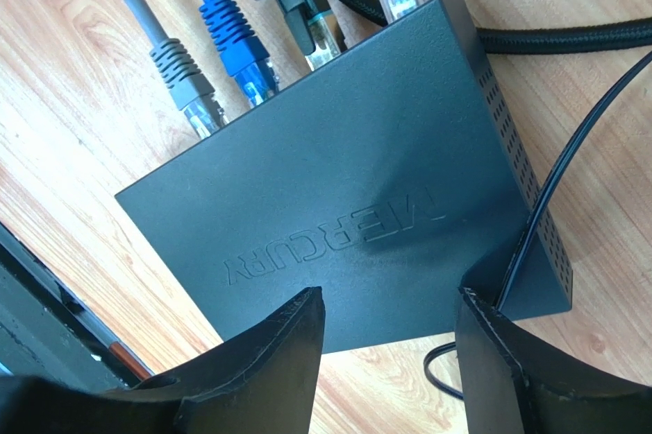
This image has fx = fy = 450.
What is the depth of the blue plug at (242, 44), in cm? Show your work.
Physical size ≈ 1.4 cm
Edge pixels: (221, 59), (256, 35)
Apparent size = √((256 − 221)² + (59 − 35)²) = 42 px
Distance from the camera = focal length × physical size ÷ apparent size = 450 × 1.4 ÷ 42 = 15.0 cm
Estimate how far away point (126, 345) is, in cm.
30.2
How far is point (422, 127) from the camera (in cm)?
12.8
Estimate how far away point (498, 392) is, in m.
0.086
